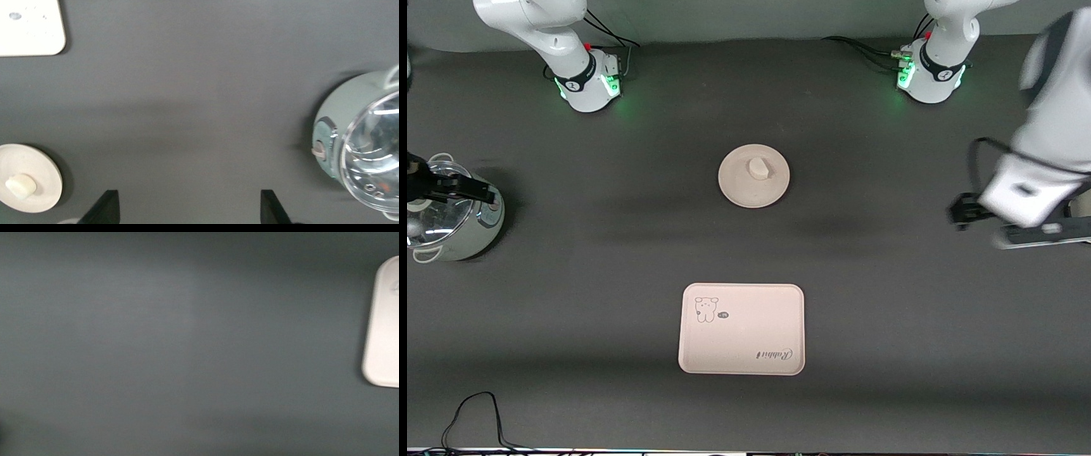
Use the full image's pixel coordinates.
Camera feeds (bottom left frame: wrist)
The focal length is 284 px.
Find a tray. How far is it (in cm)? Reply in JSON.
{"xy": [383, 327], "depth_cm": 48.6}
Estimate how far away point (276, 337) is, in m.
0.51
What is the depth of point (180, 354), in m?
0.54
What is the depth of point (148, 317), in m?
0.54
